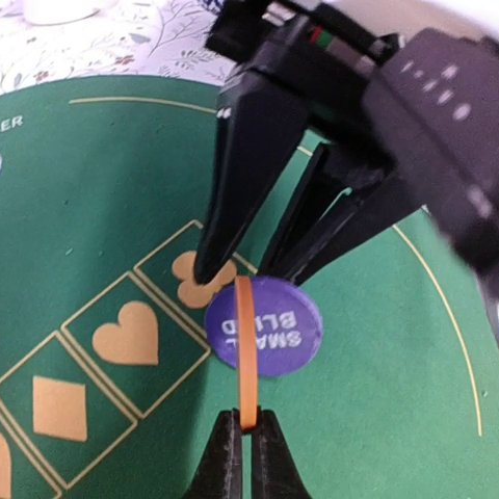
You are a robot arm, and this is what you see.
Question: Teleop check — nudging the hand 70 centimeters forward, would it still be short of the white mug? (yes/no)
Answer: No

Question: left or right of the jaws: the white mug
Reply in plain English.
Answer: The white mug lies to the gripper's left.

